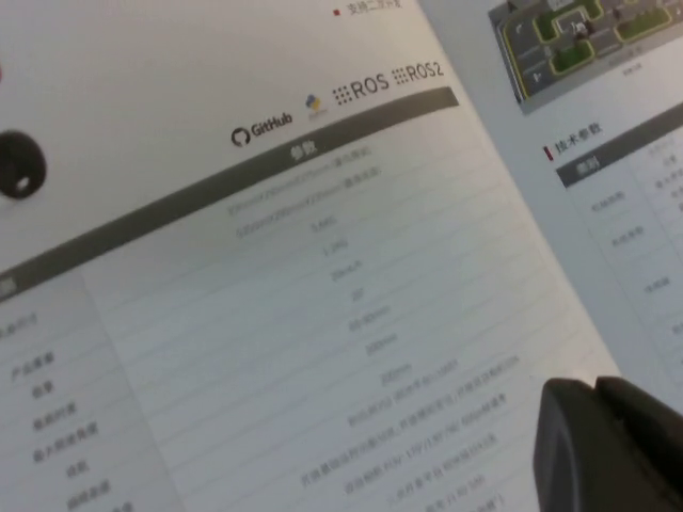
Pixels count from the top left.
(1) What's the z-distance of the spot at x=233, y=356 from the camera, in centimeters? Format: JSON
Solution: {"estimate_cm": 19.7}
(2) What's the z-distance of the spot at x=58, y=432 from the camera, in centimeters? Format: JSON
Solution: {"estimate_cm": 18.8}
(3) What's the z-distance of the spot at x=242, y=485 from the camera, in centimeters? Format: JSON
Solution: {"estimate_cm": 19.0}
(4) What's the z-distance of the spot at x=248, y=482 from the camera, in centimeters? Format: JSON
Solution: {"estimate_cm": 19.0}
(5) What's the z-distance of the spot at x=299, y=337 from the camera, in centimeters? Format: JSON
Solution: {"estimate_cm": 20.1}
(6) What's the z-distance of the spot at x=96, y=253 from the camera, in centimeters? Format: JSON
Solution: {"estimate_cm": 19.9}
